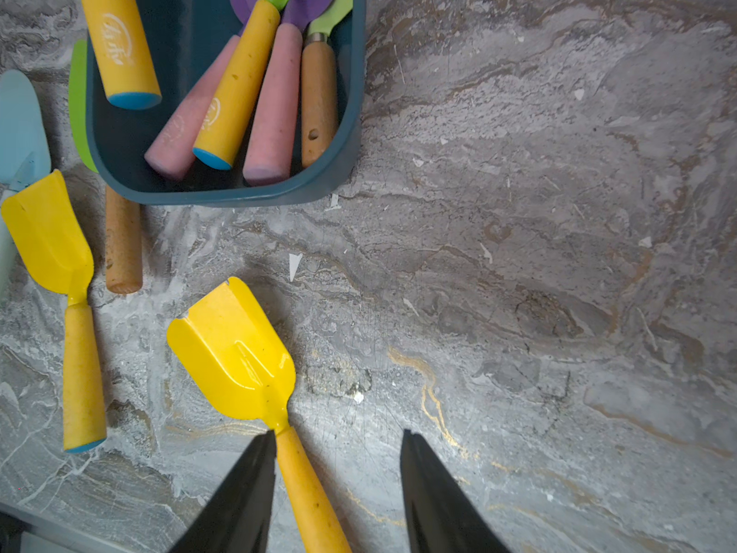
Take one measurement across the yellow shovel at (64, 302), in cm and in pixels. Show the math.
Physical size ≈ 19.9 cm
Edge pixels: (33, 184), (102, 441)
Size in pixels = √((102 − 33)² + (441 − 184)²) = 266 px
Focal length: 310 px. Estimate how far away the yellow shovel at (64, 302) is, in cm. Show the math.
Distance = focal length × physical size ÷ size in pixels = 310 × 19.9 ÷ 266 = 23.2 cm
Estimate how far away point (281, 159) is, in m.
0.17
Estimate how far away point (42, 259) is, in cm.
25.8
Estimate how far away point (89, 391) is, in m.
0.23
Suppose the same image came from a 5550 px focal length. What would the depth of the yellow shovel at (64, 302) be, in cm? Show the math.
Distance = focal length × physical size ÷ size in pixels = 5550 × 19.9 ÷ 266 = 415.2 cm
